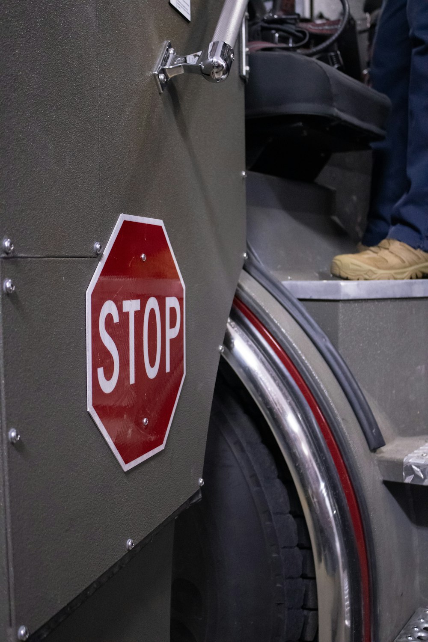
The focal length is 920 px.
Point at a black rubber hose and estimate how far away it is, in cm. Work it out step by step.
Location: (322, 347)
Opposite edges: (249, 247), (384, 444)
Size in pixels = sqrt((384 - 249)**2 + (444 - 247)**2) = 239 px
True size ~ 49.8 cm
Distance = focal length * true size / size in pixels = 920 * 49.8 / 239 = 191.7 cm
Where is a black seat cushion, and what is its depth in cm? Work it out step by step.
Location: (312, 93)
Opposite edges: (250, 75), (386, 115)
Size in pixels = sqrt((386 - 250)**2 + (115 - 75)**2) = 142 px
True size ~ 33.0 cm
Distance = focal length * true size / size in pixels = 920 * 33.0 / 142 = 213.8 cm
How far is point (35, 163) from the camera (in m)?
1.225
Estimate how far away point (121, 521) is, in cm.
142.3
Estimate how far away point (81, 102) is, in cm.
130.7
